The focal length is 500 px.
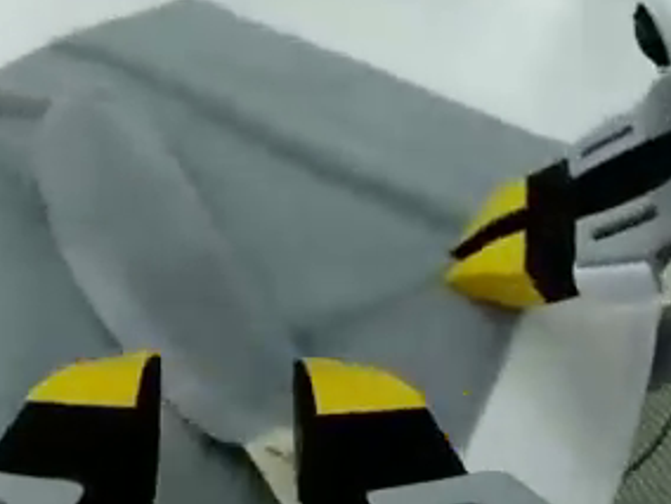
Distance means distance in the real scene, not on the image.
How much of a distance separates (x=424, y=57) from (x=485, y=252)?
9.16 inches

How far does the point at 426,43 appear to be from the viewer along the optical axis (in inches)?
15.89

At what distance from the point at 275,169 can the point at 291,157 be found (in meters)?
0.01

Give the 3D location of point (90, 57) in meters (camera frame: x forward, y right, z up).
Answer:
(0.298, -0.167, 0.132)

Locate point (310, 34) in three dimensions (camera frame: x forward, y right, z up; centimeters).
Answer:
(37.7, -1.6, 17.3)

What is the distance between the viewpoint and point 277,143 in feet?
0.89

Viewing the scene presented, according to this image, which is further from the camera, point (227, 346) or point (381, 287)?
point (381, 287)

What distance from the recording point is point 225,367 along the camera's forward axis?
0.551 ft

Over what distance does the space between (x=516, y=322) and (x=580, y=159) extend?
7.5cm

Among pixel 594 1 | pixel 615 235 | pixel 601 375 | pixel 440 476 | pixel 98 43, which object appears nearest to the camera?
pixel 440 476

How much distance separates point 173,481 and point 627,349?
21.1 centimetres

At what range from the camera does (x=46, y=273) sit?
0.17 m

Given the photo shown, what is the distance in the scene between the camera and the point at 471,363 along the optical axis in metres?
0.20

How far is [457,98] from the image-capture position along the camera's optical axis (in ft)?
1.14

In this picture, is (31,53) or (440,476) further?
(31,53)

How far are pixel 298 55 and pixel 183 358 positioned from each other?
253 mm

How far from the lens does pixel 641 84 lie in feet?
1.51

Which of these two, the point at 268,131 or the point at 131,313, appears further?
the point at 268,131

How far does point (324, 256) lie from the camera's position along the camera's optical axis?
0.736 ft

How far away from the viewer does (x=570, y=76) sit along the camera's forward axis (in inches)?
16.57

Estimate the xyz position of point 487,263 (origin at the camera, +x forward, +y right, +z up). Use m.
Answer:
(0.201, 0.063, -0.007)

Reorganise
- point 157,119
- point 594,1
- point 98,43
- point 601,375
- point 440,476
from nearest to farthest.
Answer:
point 440,476 → point 601,375 → point 157,119 → point 98,43 → point 594,1

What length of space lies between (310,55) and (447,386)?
256 mm
